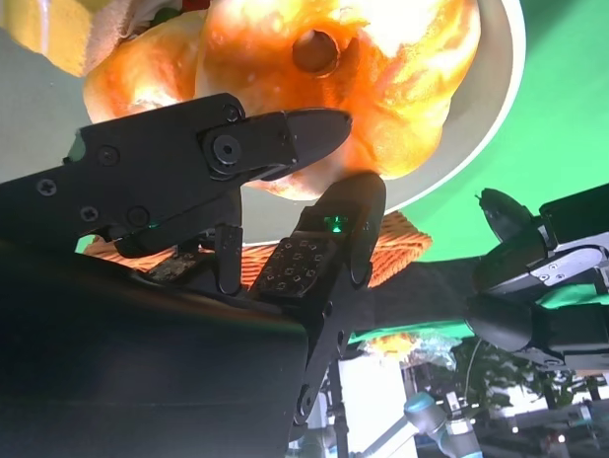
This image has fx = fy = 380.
Which of the two, the surface at (557, 45) or the surface at (568, 387), is further from the camera?
The surface at (568, 387)
So how far away from us is the surface at (0, 85) in this picture?
0.193 metres
the surface at (559, 91) further than 0.2 metres from cam
Yes
I need to know which of the surface at (428, 319) and the surface at (366, 390) is farther from the camera.
The surface at (366, 390)
How far away from the viewer does the surface at (588, 64) sit?
0.242 metres
The surface at (568, 387) and the surface at (557, 45): distance?
4.204 metres
